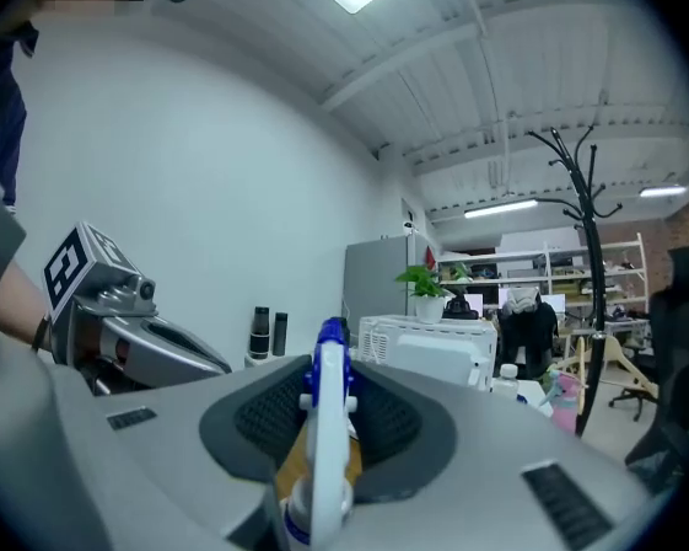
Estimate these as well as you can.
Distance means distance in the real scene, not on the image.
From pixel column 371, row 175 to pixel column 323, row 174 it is 774 mm.
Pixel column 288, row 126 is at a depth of 1028 mm.
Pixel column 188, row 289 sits 632 mm from the camera.
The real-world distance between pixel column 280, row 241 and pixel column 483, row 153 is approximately 2441 mm.
